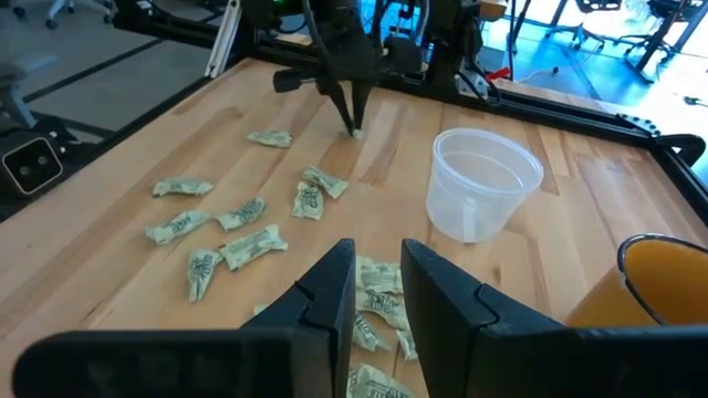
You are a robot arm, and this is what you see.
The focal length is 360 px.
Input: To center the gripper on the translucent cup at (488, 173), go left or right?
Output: Right
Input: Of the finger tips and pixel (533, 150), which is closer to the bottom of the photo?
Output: The finger tips
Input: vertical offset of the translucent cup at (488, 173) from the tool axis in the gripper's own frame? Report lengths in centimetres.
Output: Down 5.9 cm
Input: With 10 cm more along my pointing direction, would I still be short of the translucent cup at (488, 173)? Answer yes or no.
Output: Yes
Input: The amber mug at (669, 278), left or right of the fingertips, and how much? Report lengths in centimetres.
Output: Right 23.6 cm
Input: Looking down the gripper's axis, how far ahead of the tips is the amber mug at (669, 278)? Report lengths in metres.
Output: 0.142 m
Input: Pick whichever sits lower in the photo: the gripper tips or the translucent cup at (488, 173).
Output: The gripper tips
